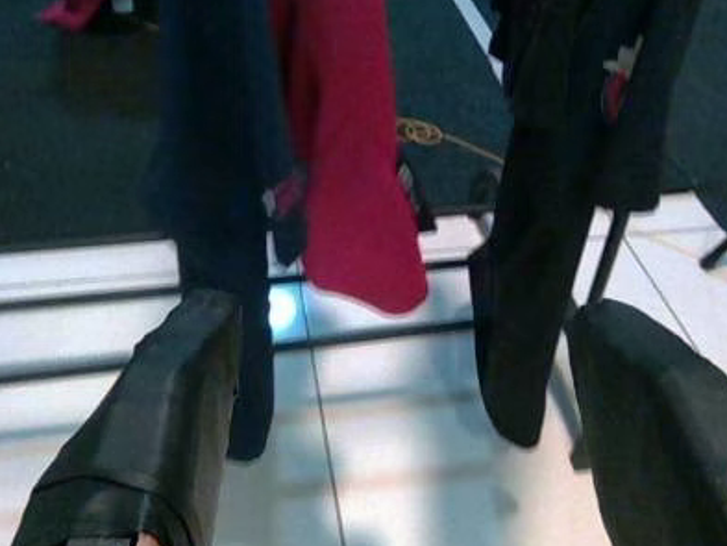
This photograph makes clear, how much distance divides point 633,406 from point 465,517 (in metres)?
0.850

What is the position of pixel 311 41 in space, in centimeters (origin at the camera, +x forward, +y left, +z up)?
(42.3, 3.0, 13.3)

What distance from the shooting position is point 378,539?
86.1 centimetres

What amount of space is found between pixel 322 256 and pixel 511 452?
0.522m

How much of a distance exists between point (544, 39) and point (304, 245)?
0.213 m

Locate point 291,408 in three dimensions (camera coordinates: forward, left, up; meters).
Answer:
(0.968, 0.093, -0.172)

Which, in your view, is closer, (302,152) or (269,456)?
(302,152)

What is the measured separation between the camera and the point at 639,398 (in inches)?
3.24

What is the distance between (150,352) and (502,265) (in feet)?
2.218

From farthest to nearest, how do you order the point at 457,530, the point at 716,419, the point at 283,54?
the point at 457,530 > the point at 283,54 > the point at 716,419

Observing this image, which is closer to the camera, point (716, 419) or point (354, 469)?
point (716, 419)

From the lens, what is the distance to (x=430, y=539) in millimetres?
865

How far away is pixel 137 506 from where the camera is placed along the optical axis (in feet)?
0.224

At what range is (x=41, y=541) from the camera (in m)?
0.064

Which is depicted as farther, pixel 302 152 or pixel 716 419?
pixel 302 152

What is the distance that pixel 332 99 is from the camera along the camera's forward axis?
0.441 meters

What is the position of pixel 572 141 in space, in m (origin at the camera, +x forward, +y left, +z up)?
(0.535, -0.149, 0.094)

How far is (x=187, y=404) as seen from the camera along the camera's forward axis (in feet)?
0.242

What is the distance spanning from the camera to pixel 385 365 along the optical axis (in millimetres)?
1025

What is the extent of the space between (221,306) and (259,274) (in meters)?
0.438

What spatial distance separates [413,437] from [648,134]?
557 mm

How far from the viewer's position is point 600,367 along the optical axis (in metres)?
0.095

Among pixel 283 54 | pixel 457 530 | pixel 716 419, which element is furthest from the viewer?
pixel 457 530
